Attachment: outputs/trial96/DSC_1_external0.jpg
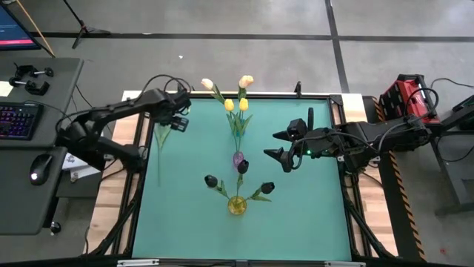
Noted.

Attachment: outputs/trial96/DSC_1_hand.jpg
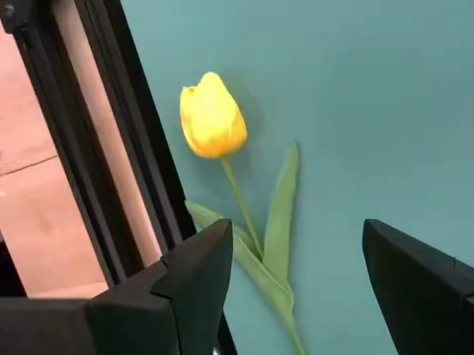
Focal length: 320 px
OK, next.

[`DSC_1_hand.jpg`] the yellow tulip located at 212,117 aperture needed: 3.9cm
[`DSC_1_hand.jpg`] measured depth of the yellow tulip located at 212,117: 19.7cm
